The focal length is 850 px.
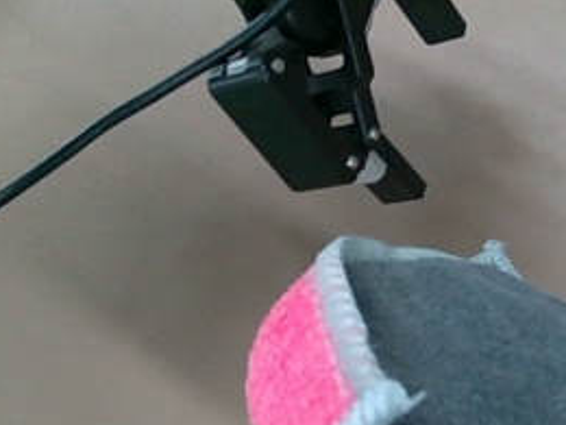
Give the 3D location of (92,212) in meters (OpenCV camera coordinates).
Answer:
(-0.133, 0.000, 0.618)

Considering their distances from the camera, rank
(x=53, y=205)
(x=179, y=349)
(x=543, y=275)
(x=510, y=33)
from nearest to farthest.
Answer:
(x=543, y=275)
(x=510, y=33)
(x=179, y=349)
(x=53, y=205)

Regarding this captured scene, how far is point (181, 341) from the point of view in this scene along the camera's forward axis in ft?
1.854

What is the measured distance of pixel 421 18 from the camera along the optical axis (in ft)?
1.347

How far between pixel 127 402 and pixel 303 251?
0.157m

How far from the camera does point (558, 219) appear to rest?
474mm

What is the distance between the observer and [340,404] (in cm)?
14.1

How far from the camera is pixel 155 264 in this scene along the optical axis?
1.922ft

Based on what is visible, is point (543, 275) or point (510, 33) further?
point (510, 33)

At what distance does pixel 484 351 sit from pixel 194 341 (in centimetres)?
37.9

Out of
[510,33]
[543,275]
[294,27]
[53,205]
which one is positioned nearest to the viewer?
[294,27]

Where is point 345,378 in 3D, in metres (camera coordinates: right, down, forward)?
(0.011, 0.028, 0.144)

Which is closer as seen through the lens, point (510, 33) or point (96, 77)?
point (510, 33)

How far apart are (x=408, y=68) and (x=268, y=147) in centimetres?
21.1

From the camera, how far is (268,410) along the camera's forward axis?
0.155 metres

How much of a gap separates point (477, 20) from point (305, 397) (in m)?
0.421

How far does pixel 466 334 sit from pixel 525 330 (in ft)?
0.078

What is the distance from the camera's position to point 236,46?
0.329 metres

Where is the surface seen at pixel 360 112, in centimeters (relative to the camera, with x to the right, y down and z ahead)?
(3.3, -4.2, 35.0)

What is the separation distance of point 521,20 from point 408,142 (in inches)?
4.06

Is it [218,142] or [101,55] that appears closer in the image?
[218,142]

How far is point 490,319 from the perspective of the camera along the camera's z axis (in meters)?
0.205

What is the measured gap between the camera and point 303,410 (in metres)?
0.147
